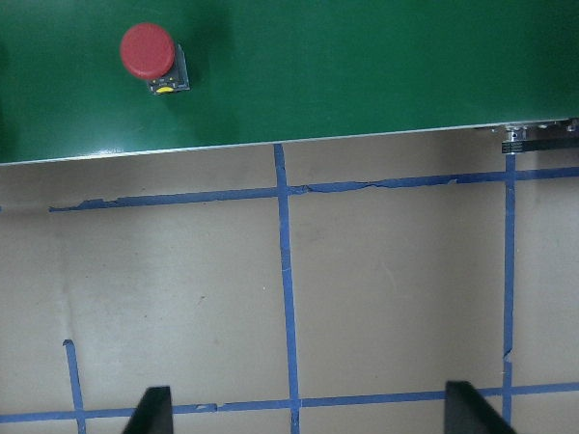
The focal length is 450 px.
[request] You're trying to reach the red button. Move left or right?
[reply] Left.
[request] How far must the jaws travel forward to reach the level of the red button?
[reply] 189 millimeters.
